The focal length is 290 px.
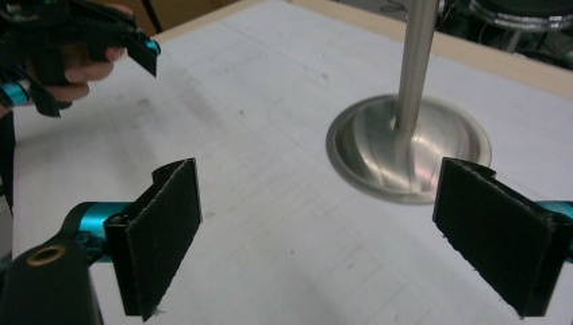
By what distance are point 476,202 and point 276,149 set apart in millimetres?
235

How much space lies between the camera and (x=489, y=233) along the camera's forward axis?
0.076 meters

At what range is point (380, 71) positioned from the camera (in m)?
0.374

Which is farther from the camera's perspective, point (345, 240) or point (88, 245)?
point (345, 240)

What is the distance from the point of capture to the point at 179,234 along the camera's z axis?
83 mm

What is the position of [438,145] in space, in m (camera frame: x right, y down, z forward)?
(0.136, -0.015, 0.263)

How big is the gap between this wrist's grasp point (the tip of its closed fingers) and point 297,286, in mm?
124

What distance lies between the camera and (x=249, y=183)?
0.280m

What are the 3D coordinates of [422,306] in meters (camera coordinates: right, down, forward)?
(0.086, 0.092, 0.185)

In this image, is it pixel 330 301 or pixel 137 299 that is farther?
pixel 330 301

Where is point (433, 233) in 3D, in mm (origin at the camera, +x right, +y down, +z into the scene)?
(109, 53, 217)

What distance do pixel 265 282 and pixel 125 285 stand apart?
0.161 metres

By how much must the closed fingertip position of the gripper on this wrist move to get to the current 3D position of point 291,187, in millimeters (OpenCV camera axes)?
(-5, 17, 156)

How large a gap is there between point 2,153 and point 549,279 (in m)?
0.527

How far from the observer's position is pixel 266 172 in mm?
286

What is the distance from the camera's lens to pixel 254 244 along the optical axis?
234mm

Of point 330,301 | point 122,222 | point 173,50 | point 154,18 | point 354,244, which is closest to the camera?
point 122,222

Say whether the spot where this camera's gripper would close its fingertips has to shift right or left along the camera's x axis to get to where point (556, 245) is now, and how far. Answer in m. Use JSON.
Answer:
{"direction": "right", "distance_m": 0.047}

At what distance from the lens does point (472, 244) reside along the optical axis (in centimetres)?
8.2

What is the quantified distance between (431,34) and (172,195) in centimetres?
20.8

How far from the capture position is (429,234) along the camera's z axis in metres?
0.216

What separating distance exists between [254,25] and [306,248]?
1.488 feet

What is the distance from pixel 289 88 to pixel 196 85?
5.51 inches

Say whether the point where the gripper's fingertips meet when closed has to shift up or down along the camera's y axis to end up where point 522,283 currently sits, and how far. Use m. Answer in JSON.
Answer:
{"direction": "down", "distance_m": 0.021}

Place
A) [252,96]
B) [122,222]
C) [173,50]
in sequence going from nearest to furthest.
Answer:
[122,222]
[252,96]
[173,50]

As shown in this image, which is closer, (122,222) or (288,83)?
(122,222)

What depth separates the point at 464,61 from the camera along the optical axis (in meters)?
0.388
